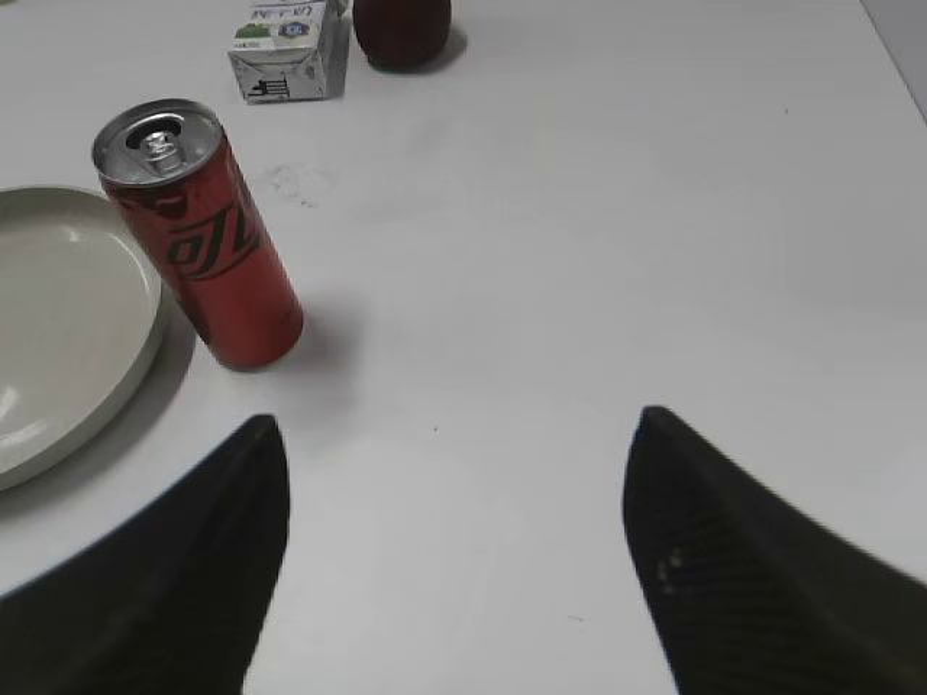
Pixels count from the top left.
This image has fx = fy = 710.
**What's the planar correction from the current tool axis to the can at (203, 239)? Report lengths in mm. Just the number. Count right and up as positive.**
[-108, -23]

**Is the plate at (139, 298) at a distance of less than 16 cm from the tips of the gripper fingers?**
No.

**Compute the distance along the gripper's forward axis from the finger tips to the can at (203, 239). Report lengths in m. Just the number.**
0.202

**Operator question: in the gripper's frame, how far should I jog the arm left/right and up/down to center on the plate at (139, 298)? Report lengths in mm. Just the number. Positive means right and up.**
[-180, -86]

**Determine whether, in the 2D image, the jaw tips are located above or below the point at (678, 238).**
Below.

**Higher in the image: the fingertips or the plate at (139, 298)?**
The plate at (139, 298).

